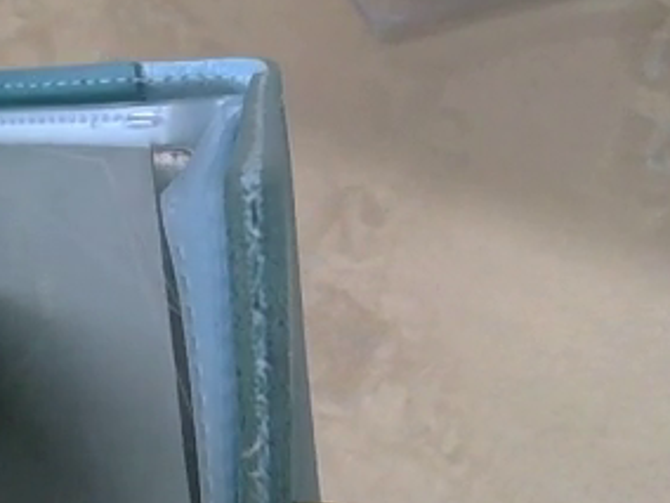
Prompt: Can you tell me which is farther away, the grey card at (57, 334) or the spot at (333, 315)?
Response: The spot at (333, 315)

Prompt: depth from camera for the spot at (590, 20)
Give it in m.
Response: 0.338 m

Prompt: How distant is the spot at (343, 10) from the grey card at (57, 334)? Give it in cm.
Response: 29.7 cm

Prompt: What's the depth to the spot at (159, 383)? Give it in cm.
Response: 13.7 cm

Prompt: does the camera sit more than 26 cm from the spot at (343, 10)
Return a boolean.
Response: True

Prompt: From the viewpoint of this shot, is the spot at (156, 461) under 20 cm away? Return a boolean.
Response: True

